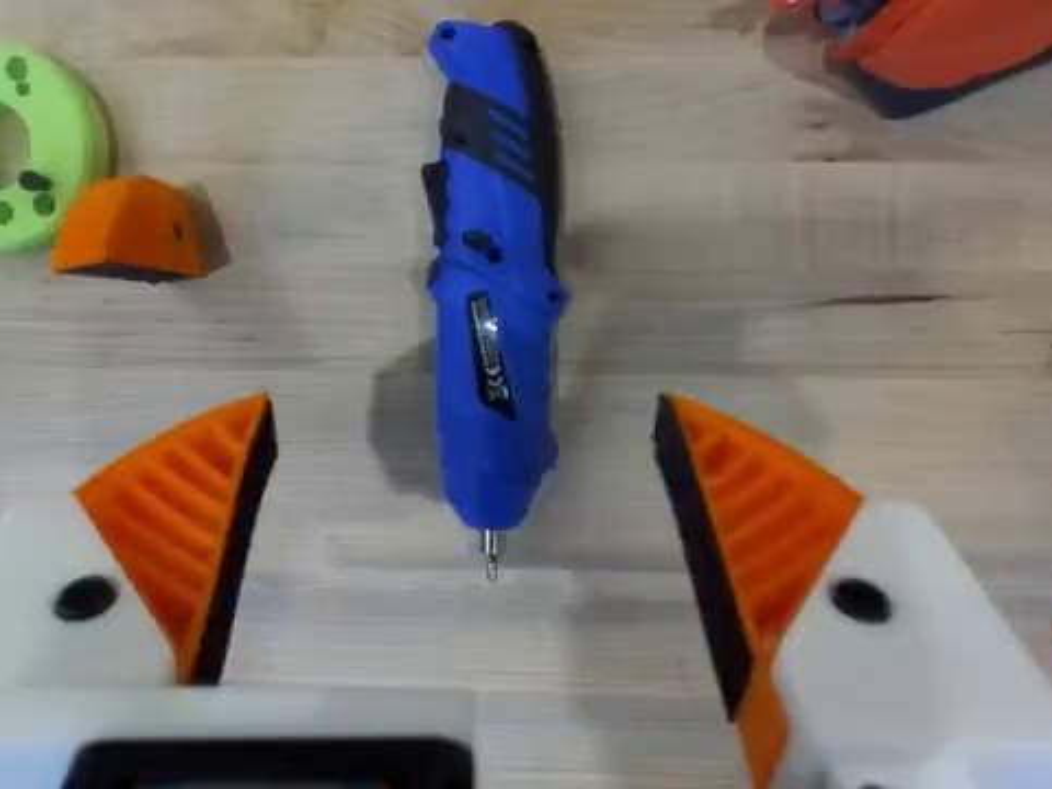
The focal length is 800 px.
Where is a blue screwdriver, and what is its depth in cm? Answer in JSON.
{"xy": [494, 261], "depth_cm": 31.2}
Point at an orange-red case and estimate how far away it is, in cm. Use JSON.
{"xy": [947, 51], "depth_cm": 28.5}
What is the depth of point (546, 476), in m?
0.358
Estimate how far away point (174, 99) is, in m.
0.352
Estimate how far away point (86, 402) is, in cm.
36.7
